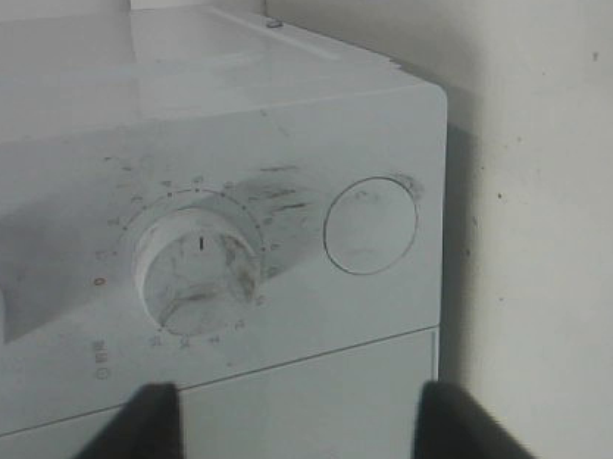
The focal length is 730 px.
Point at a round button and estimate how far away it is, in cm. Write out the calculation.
Location: (368, 227)
Edges: (371, 177), (371, 274)
Apparent size = 274 − 177 = 97 px
True size ≈ 3.6 cm
Distance = focal length × true size ÷ apparent size = 730 × 3.6 ÷ 97 = 27.1 cm
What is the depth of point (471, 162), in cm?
27.5
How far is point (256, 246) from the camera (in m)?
0.242
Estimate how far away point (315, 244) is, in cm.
25.0
